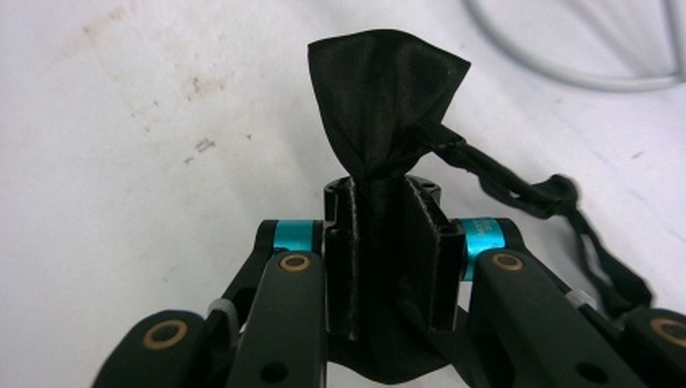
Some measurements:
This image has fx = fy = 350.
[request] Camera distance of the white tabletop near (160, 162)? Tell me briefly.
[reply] The z-distance from the camera to the white tabletop near (160, 162) is 161 millimeters.
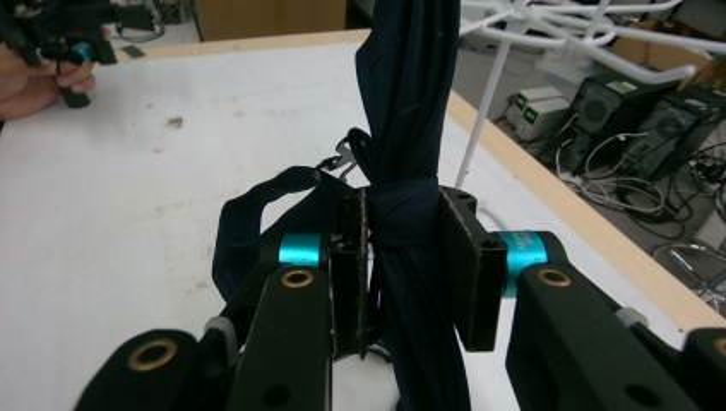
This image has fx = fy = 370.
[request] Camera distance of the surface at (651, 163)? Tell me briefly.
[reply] The z-distance from the camera to the surface at (651, 163) is 1436 millimeters.
